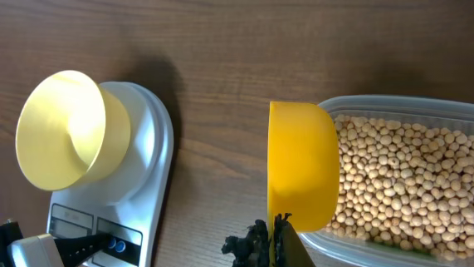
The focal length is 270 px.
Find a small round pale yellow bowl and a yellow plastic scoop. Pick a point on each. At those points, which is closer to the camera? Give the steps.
Small round pale yellow bowl: at (75, 126), depth: about 31.0 cm
Yellow plastic scoop: at (303, 158), depth: about 12.2 cm
Compare the depths: 12.2 < 31.0
Closer to the camera: yellow plastic scoop
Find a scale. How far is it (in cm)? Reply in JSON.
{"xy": [113, 205], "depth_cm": 30.3}
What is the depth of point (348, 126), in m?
0.21
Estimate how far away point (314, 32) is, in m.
0.29
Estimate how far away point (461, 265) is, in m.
0.18
